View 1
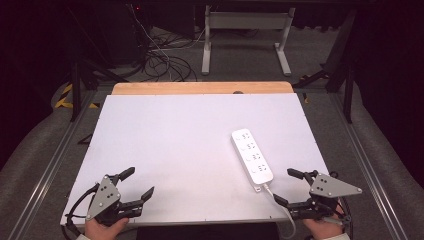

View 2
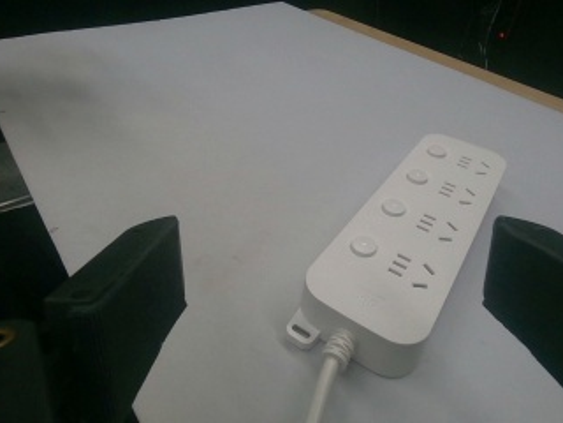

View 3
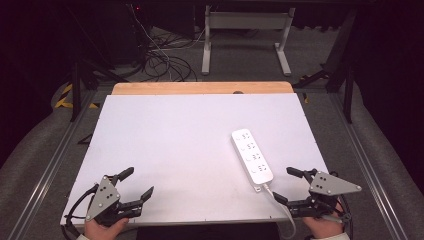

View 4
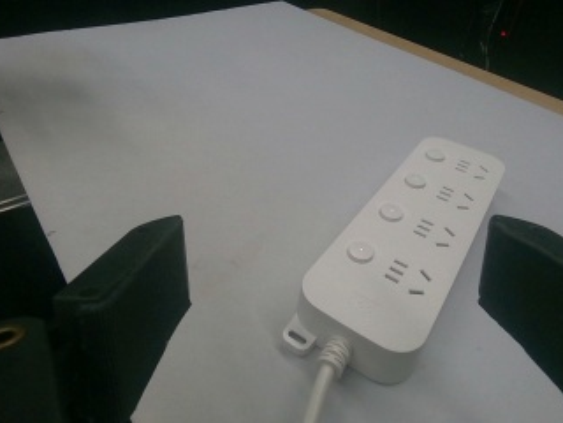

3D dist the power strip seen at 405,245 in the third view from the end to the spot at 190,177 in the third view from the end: 17.7 centimetres
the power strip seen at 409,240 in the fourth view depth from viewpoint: 22.3 centimetres
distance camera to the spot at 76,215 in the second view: 26.9 centimetres
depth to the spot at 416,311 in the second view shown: 18.3 centimetres
